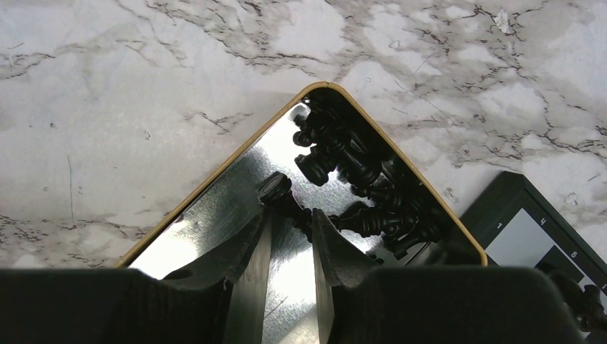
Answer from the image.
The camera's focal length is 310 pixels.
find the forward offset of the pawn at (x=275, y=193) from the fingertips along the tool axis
13 mm
